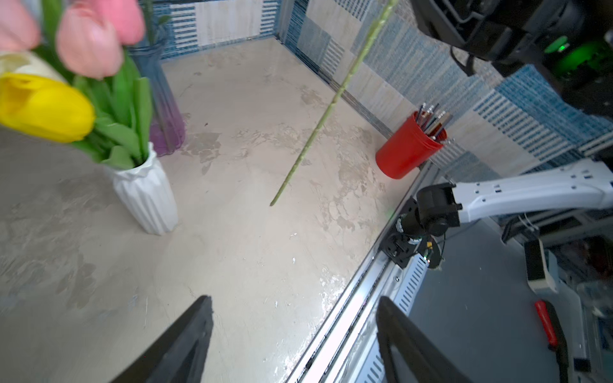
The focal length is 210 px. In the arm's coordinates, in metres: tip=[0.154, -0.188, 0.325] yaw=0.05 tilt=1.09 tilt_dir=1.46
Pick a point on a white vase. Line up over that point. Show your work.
White vase: pixel (141, 185)
Going straight down, the gripper lands at: (239, 332)
Error right in the picture ≈ -0.148 m
Error up in the picture ≈ 0.135 m
Picture right, in the arm's axes = (cos(yaw), sin(yaw)) = (cos(0.05), sin(0.05)) = (0.999, 0.050)
Picture up, in the arm's axes = (-sin(yaw), cos(yaw)) = (-0.050, 0.999)
Move = error right × picture right + error up × picture up = -0.148 × (0.999, 0.050) + 0.135 × (-0.050, 0.999) = (-0.155, 0.127) m
Goal = tip + move = (0.154, -0.188) + (-0.155, 0.127) = (-0.001, -0.061) m
Length of the move = √((-0.155)² + 0.127²) = 0.200 m
Lined up to begin with (within 0.02 m)? 0.200 ≥ 0.02, so no
